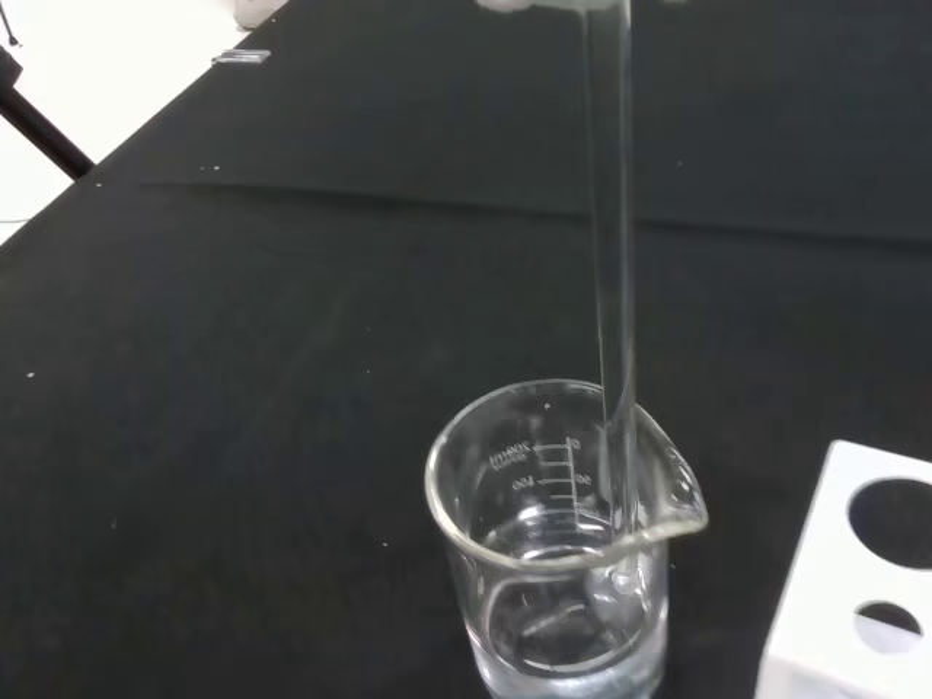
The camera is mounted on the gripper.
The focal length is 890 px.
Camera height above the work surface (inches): 11.2
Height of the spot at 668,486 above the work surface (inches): 3.4
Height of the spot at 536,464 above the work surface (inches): 2.5
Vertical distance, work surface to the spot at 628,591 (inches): 2.2
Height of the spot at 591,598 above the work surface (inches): 2.3
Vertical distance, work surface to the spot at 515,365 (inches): 0.0
